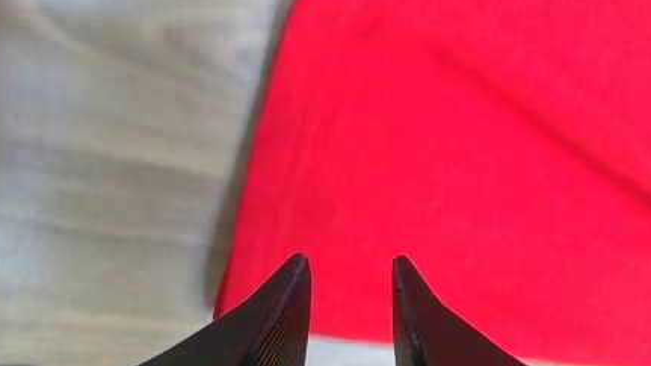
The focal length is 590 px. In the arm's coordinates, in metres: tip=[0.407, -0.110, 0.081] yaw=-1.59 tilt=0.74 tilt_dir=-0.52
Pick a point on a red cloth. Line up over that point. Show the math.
Red cloth: pixel (561, 80)
Spot straight below the gripper: (280, 207)
Gap right in the picture ≈ 0.117 m
Gap up in the picture ≈ 0.041 m
Picture right, in the arm's axes = (cos(yaw), sin(yaw)) = (cos(-1.59), sin(-1.59)) = (-0.019, -1.000)
Picture up, in the arm's axes = (-sin(yaw), cos(yaw)) = (1.000, -0.019)
Move = gap right × picture right + gap up × picture up = 0.117 × (-0.019, -1.000) + 0.041 × (1.000, -0.019) = (0.039, -0.118) m
Target = tip + move = (0.407, -0.110) + (0.039, -0.118) = (0.446, -0.228) m
Length of the move = √(0.039² + (-0.118)²) = 0.124 m
Lined up before moving (within 0.02 m)? 0.124 ≥ 0.02, so no
